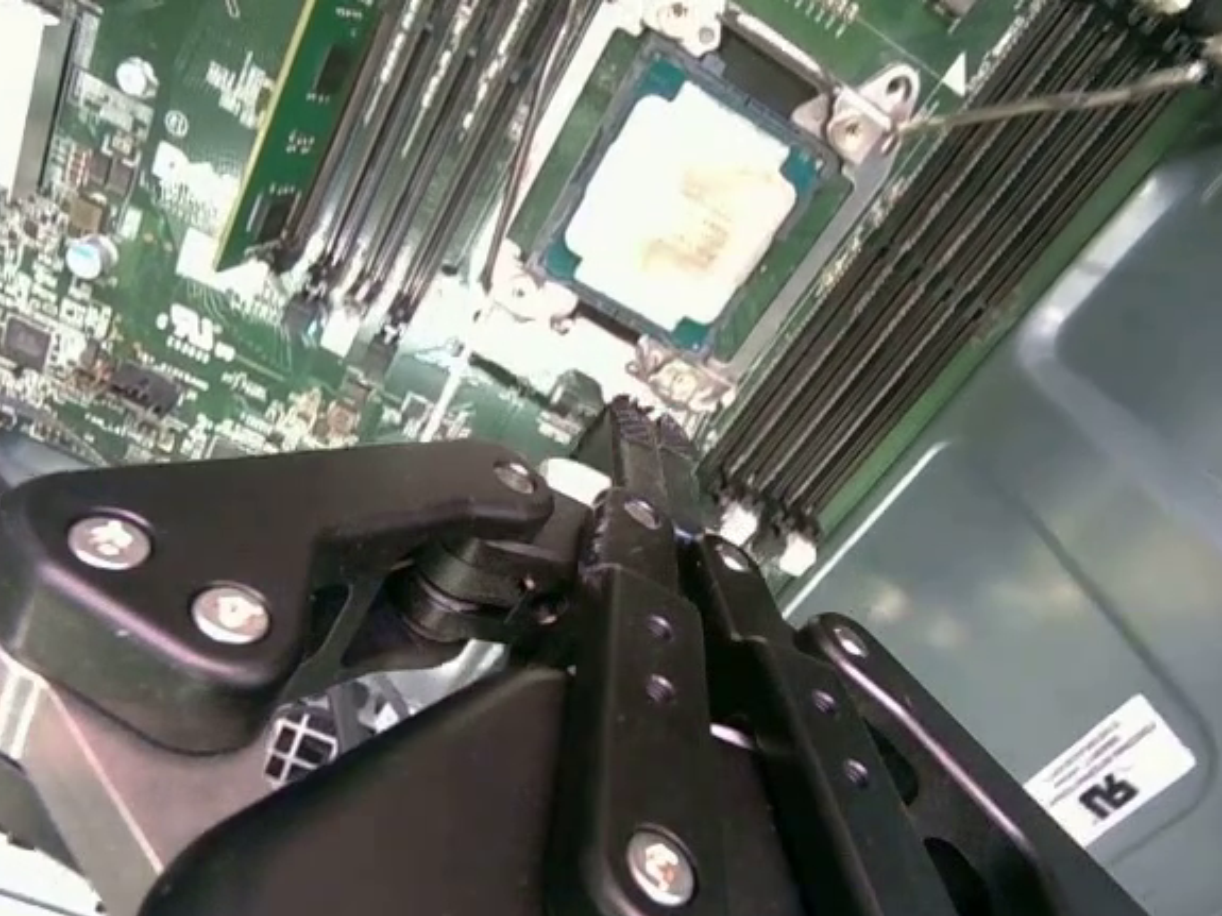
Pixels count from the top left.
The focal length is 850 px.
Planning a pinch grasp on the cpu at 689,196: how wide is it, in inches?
1.7

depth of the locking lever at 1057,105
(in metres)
0.185

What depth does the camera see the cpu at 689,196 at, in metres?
0.192

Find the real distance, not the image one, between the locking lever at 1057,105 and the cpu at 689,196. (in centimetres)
8.3

